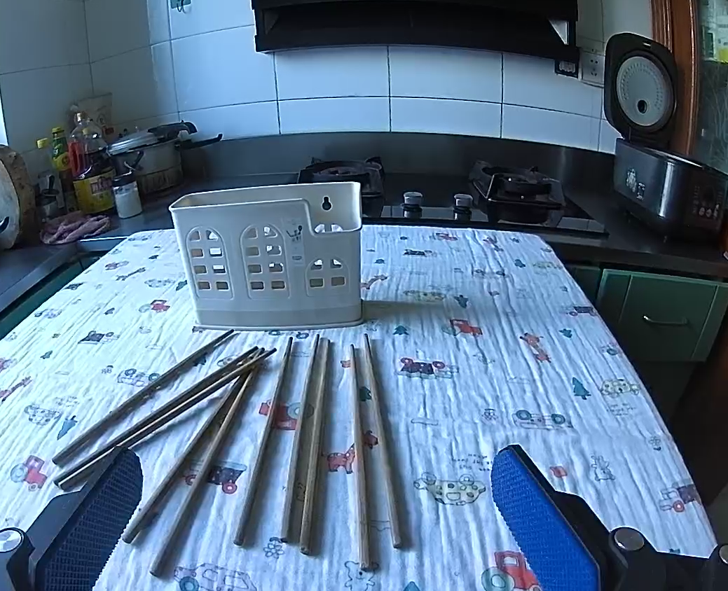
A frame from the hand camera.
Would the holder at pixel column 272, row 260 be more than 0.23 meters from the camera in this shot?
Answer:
yes
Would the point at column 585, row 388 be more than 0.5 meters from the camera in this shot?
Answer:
no
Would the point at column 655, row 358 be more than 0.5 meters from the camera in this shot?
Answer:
yes
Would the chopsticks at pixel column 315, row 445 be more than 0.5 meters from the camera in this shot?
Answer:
no
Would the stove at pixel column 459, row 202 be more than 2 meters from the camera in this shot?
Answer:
no
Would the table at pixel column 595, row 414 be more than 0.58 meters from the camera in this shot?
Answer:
no
